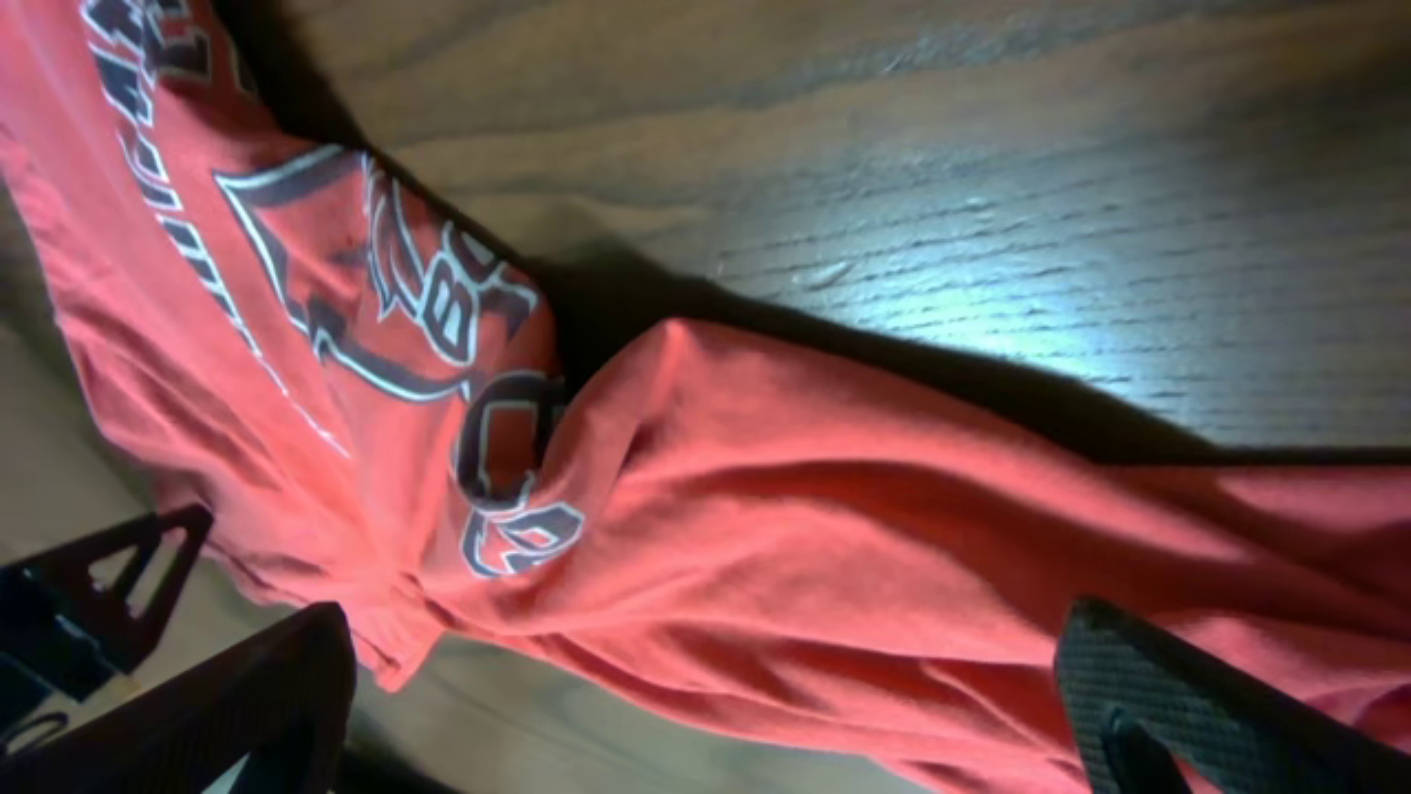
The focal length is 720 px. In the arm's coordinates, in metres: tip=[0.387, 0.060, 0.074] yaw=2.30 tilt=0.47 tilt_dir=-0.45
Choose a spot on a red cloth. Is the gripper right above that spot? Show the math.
Red cloth: at (772, 539)
Going straight down, the gripper lands at: (858, 364)
Error right in the picture: about -0.014 m
Error up in the picture: about -0.052 m
Picture right, in the arm's axes = (cos(yaw), sin(yaw)) = (cos(2.30), sin(2.30)) = (-0.666, 0.746)
Picture up, in the arm's axes = (-sin(yaw), cos(yaw)) = (-0.746, -0.666)
Move = error right * picture right + error up * picture up = -0.014 * (-0.666, 0.746) + (-0.052) * (-0.746, -0.666) = (0.048, 0.024) m
Goal = tip + move = (0.387, 0.060) + (0.048, 0.024) = (0.435, 0.084) m
Distance to move = sqrt(0.048^2 + 0.024^2) = 0.054 m
Lined up (within 0.02 m)? 0.054 >= 0.02, so no
